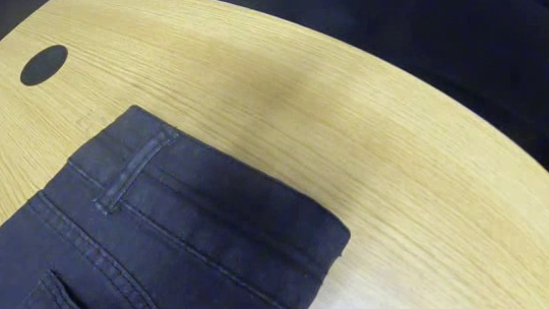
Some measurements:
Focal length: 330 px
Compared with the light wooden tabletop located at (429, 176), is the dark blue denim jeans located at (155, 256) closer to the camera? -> yes
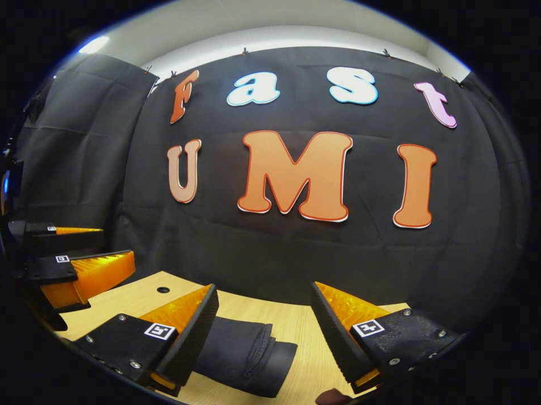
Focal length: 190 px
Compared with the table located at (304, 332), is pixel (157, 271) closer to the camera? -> no
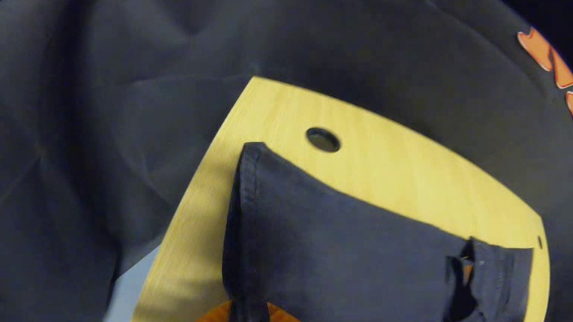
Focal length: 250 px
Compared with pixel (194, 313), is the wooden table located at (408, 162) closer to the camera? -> no
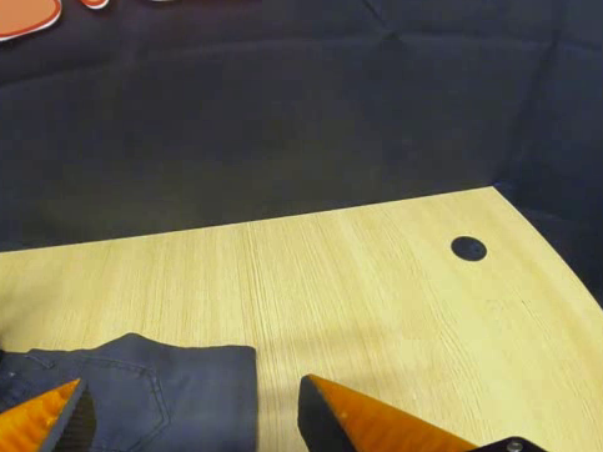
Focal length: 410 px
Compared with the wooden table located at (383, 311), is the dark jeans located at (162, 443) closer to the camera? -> yes
